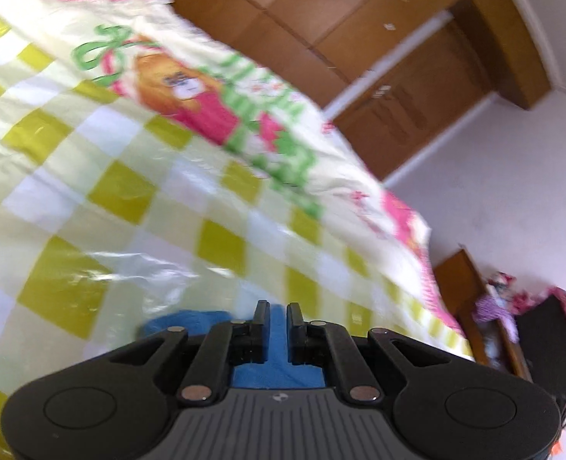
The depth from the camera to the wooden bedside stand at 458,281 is 135.9 cm.
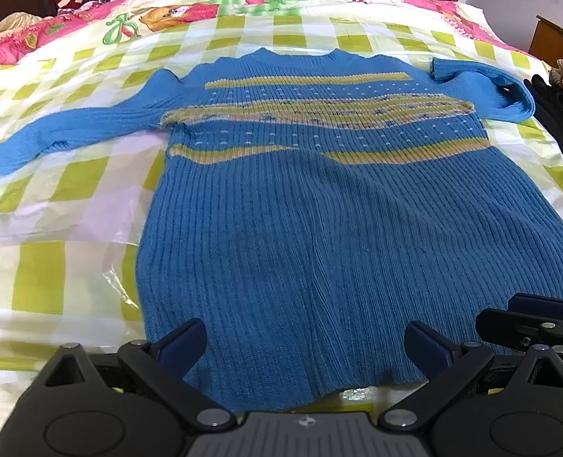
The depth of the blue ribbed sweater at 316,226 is 22.0 cm.
